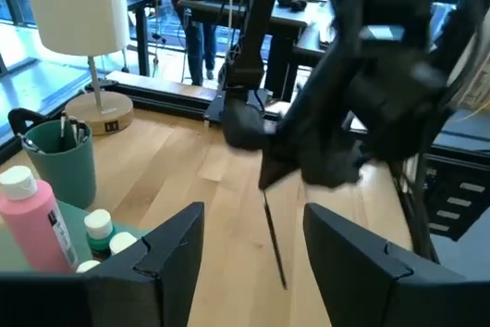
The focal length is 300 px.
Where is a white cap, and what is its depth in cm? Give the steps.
Position in the image: (16, 179)
Opposite edges: (10, 167), (26, 198)
Size in the image = √((26 − 10)² + (198 − 167)²) = 35 px
Actual size ≈ 3.4 cm
Distance from the camera = focal length × actual size ÷ size in the image = 300 × 3.4 ÷ 35 = 29.1 cm
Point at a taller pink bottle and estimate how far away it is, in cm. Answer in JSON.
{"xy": [26, 203], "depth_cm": 28.9}
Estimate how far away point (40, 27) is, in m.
0.508
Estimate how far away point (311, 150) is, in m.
0.310
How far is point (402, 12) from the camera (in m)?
0.247
